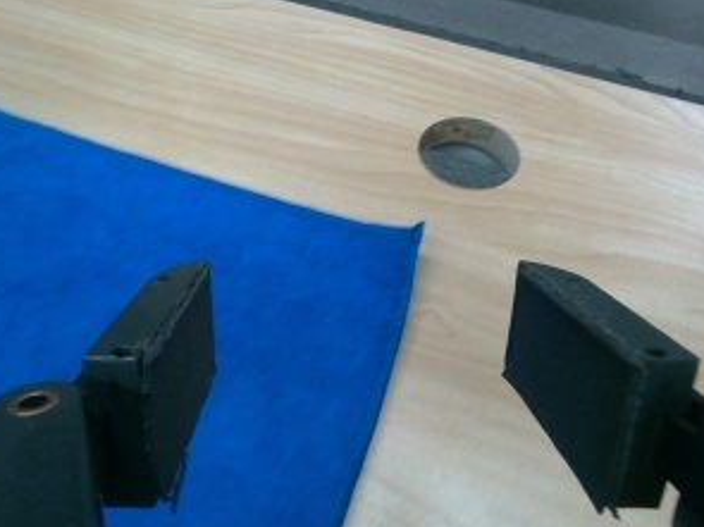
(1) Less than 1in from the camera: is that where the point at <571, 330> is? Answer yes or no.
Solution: No.
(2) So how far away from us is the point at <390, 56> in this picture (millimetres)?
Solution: Looks like 302mm.
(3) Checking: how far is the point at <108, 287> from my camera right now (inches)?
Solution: It's roughly 8.2in from the lens.
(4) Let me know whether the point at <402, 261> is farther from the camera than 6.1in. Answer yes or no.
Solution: Yes.
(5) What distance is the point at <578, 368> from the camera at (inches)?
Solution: About 3.0in from the camera.
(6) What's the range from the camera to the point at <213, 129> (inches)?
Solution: 10.4in.
